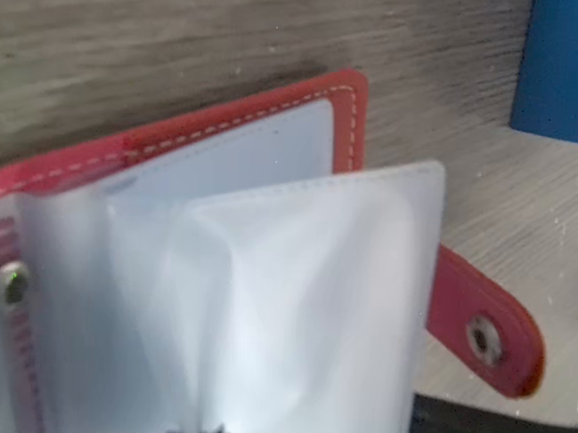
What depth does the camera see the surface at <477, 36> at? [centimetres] 16.7
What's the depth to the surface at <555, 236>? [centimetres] 26.4
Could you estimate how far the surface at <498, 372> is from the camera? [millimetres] 135
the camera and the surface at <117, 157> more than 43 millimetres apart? yep
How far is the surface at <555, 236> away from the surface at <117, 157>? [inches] 8.6
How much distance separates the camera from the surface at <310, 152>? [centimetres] 11.8
